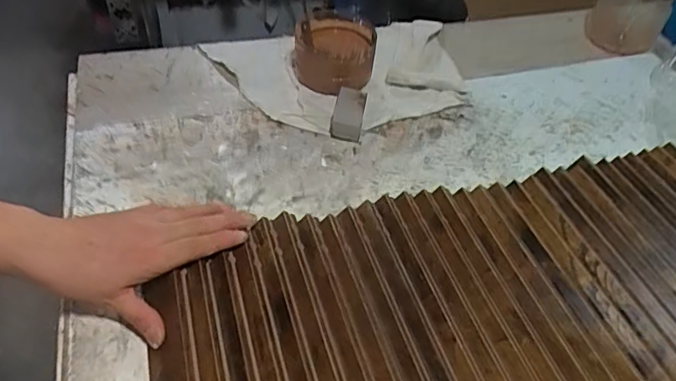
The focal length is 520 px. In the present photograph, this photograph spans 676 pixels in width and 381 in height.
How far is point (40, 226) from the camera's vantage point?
39.1 cm

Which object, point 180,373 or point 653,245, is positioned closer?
point 180,373

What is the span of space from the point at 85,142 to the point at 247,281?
11.87 inches

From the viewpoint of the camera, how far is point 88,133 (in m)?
0.604

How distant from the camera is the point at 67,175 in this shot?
0.569m

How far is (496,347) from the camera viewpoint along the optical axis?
40.6 cm

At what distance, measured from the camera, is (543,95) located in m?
0.703

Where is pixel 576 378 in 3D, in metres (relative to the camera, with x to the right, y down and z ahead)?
(0.180, 0.142, 0.392)

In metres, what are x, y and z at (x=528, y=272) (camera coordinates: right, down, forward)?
(0.168, 0.072, 0.458)

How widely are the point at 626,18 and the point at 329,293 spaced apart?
26.91 inches

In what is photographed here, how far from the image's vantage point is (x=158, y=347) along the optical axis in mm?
398

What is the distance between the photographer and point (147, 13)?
1540 millimetres

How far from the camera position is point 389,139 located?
634mm

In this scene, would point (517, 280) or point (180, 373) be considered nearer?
point (180, 373)

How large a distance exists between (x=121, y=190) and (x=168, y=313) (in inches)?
7.44

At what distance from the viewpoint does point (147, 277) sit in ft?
1.349

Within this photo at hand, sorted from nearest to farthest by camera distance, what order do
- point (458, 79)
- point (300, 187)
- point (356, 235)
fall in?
point (356, 235) < point (300, 187) < point (458, 79)

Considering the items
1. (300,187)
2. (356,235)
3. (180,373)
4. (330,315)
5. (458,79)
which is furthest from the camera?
(458,79)

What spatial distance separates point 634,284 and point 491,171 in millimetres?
202

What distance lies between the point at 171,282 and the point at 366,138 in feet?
0.978

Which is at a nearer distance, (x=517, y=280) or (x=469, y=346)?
(x=469, y=346)

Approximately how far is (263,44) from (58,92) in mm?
2032

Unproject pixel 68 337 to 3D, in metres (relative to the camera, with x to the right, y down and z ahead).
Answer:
(-0.220, 0.120, 0.425)
